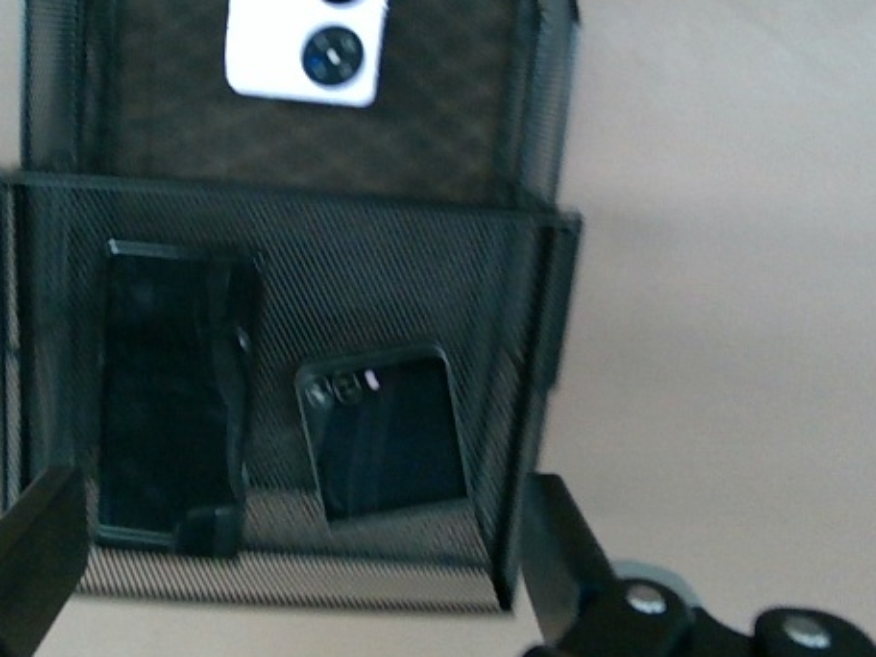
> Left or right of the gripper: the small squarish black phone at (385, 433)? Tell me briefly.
Going by the photo, right.
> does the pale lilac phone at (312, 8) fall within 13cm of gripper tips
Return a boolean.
False
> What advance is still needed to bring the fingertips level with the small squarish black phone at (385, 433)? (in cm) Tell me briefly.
Looks like 18.0cm.
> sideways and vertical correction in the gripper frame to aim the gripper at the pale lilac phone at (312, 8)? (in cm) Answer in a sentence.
It's 1.1cm to the left and 13.9cm up in the gripper's frame.
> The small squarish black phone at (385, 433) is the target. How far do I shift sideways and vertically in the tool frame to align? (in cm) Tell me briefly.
The gripper should go 2.4cm to the right and 6.2cm down.
